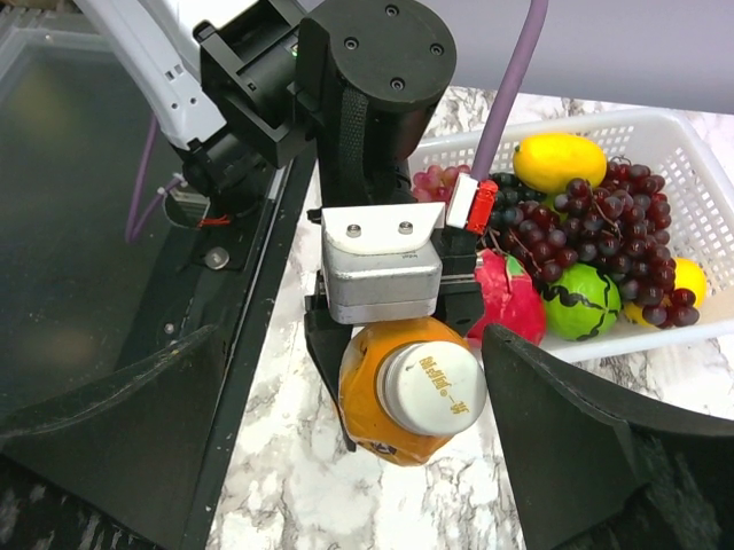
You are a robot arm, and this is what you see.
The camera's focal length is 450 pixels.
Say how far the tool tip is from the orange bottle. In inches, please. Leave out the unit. 0.9
